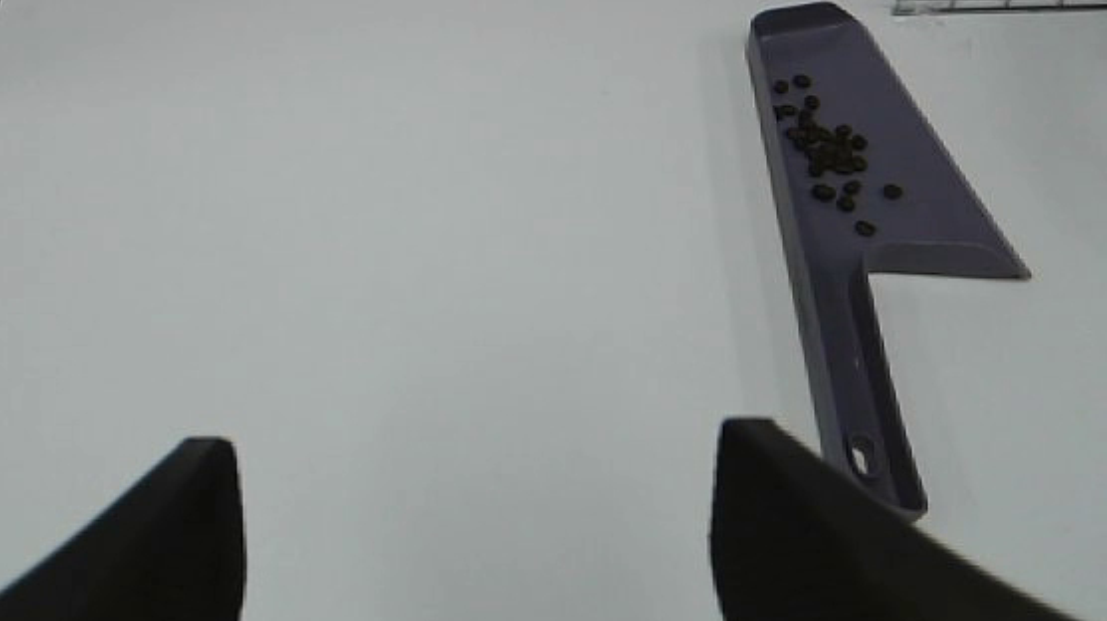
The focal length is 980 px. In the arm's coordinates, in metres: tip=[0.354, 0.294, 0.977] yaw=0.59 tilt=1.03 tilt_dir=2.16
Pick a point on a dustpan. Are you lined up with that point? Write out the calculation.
Dustpan: pixel (910, 213)
Where the gripper would land, going straight down: below the image
Offset right in the image: about 0.217 m
Offset up in the image: about 0.250 m
Image right, in the arm's axes = (cos(yaw), sin(yaw)) = (cos(0.59), sin(0.59)) = (0.831, 0.556)
Image up, in the arm's axes = (-sin(yaw), cos(yaw)) = (-0.556, 0.831)
Move = offset right * image right + offset up * image up = 0.217 * (0.831, 0.556) + 0.250 * (-0.556, 0.831) = (0.041, 0.328) m
Goal = tip + move = (0.354, 0.294) + (0.041, 0.328) = (0.395, 0.622) m
Length of the move = sqrt(0.041^2 + 0.328^2) = 0.331 m
Lined up (within 0.02 m)? 0.331 >= 0.02, so no
